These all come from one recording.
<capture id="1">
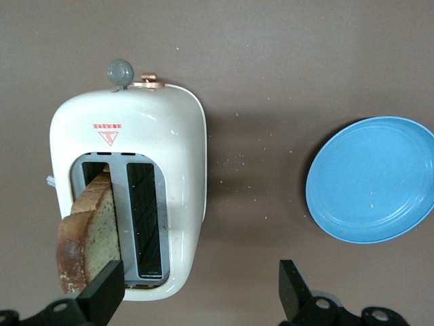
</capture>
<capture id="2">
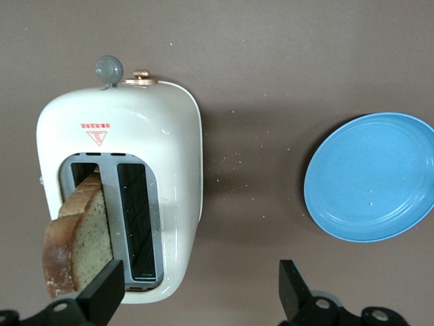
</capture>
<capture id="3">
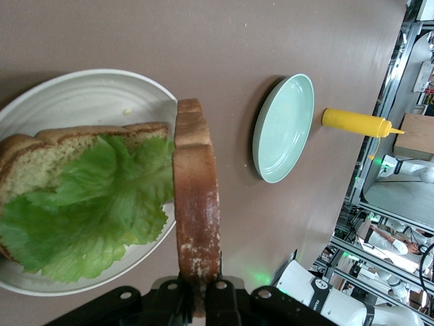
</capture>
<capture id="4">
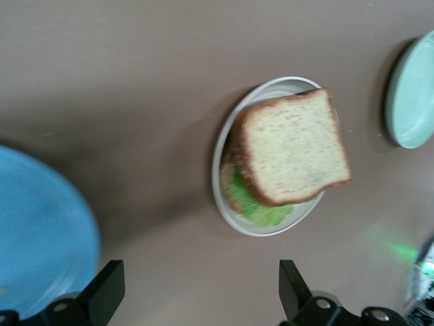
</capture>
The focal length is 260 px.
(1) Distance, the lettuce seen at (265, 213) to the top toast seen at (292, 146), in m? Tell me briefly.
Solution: Roughly 0.093 m.
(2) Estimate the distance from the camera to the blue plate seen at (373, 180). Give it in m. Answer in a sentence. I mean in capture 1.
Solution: It's 0.397 m away.
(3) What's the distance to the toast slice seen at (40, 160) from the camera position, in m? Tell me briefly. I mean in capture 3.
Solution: About 0.180 m.
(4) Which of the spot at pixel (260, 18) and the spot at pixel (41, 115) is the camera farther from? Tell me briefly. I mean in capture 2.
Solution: The spot at pixel (260, 18).
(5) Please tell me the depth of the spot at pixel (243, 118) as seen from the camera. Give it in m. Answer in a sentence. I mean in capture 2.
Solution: The spot at pixel (243, 118) sits about 0.370 m away.
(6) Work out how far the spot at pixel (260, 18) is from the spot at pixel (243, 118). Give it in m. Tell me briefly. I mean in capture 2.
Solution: 0.126 m or so.
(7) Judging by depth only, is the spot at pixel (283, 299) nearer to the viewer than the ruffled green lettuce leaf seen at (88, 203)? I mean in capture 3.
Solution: yes
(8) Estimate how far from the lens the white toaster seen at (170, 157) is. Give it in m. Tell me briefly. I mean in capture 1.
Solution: About 0.232 m from the camera.
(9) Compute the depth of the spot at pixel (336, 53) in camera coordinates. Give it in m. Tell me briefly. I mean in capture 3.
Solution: Approximately 0.630 m.
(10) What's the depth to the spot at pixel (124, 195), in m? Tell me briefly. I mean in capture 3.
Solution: Estimated at 0.223 m.
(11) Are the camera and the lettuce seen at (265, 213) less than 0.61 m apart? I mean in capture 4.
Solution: yes
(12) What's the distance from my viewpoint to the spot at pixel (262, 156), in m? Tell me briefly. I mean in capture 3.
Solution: About 0.480 m.
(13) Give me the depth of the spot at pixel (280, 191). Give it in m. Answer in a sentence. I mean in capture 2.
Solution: Its depth is about 0.405 m.
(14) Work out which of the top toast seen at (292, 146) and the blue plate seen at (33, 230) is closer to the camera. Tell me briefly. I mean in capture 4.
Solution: Closer: the blue plate
